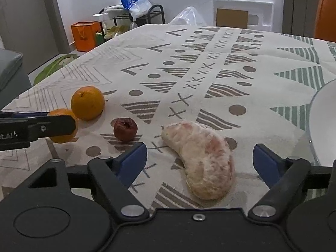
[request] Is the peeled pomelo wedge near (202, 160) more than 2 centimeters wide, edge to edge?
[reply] Yes.
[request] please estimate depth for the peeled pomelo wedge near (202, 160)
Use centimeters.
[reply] ~17.6 centimeters.
